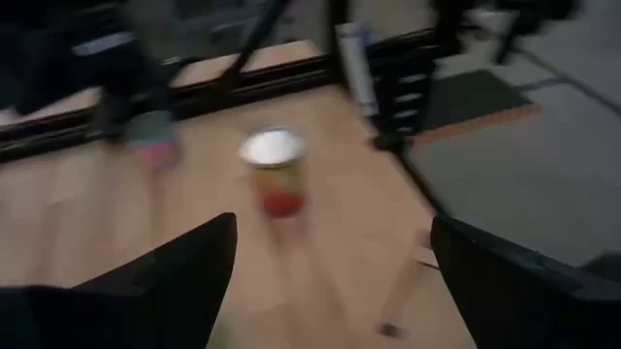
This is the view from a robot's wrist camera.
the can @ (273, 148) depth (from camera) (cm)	33.9
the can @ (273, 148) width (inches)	2.2
